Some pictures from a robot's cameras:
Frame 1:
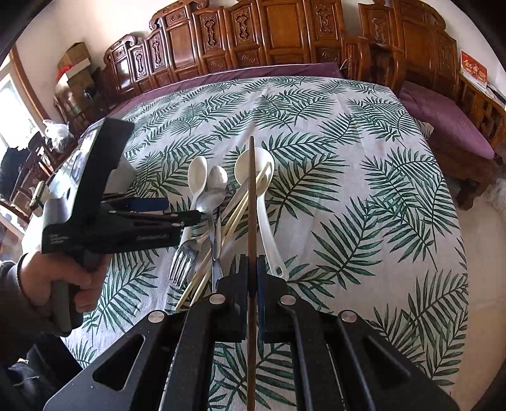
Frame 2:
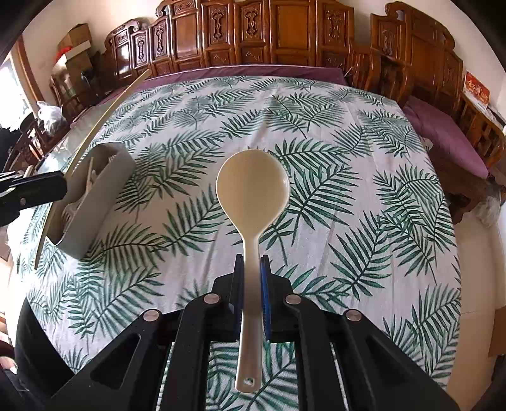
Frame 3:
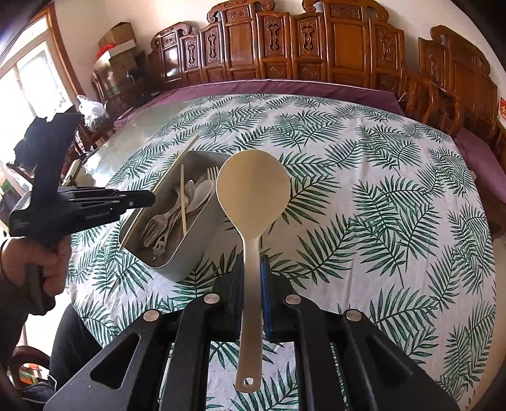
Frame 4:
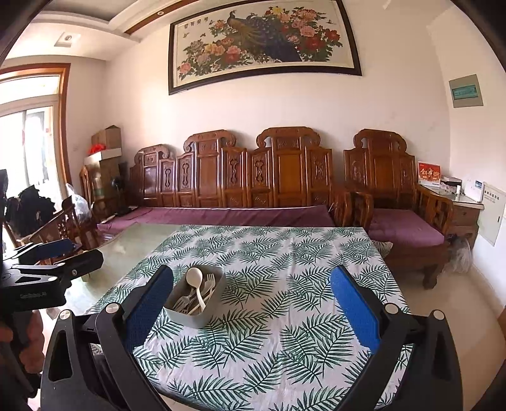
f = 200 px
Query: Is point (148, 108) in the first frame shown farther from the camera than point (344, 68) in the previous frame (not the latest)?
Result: Nope
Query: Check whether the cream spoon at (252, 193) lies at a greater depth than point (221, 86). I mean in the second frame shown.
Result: Nope
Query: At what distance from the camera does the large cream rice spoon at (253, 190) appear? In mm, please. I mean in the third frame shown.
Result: 138
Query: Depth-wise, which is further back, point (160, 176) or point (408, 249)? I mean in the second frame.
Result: point (160, 176)
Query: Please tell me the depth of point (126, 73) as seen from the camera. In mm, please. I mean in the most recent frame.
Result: 1587
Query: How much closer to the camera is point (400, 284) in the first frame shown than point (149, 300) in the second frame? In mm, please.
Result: 32
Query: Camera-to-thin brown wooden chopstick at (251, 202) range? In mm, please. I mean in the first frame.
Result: 142
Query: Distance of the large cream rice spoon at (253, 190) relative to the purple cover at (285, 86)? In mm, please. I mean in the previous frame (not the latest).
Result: 1023
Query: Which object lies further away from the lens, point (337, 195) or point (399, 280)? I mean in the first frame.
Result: point (337, 195)
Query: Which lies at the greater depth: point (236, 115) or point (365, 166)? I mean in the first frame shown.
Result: point (236, 115)
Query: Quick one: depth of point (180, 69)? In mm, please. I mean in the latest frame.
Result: 1451
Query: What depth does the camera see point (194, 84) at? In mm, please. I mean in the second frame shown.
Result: 508
